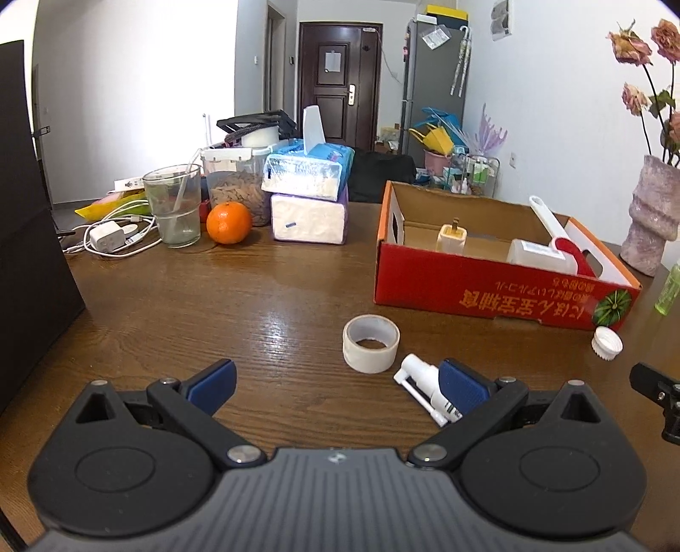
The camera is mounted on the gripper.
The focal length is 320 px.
* **the point at (570,140) z distance from camera:** 1.00 metres.
* **camera range to the point at (355,29):** 3.35 metres.
* **farther from lens, the point at (462,315) or the point at (344,63):** The point at (344,63).
* **the point at (234,158) distance from lens:** 0.40 metres.
* **3D distance between the point at (234,158) and the point at (251,106):** 2.74 metres.
* **closer: the point at (251,106) or the point at (466,172):** The point at (466,172).
* **point-to-point distance the point at (355,29)–the point at (344,63):** 0.56 metres.
